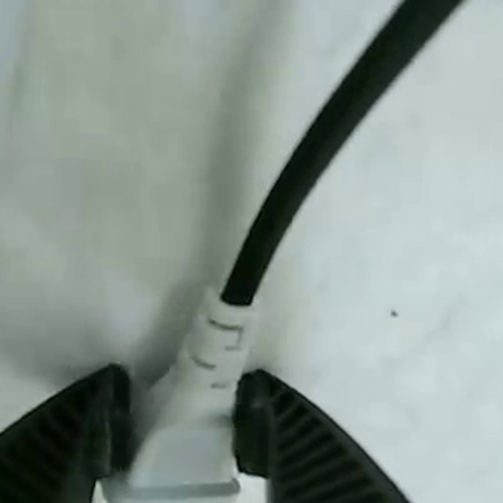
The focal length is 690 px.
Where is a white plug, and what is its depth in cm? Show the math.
Pixel: (180, 476)
Edges: (139, 411), (233, 454)
Apparent size = √((233 − 139)² + (454 − 411)²) = 103 px
Physical size ≈ 1.8 cm
Depth = focal length × physical size ÷ apparent size = 690 × 1.8 ÷ 103 = 12.1 cm
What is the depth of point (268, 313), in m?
0.11
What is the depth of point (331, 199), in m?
0.10
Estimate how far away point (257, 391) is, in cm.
11.3
